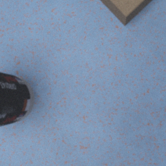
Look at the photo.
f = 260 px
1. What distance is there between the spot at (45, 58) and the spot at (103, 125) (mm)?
The distance is about 100 millimetres.
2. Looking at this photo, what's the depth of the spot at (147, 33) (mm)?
It's about 287 millimetres away.
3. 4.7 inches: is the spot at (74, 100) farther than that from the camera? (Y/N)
Y
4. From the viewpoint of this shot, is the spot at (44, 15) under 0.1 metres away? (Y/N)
N
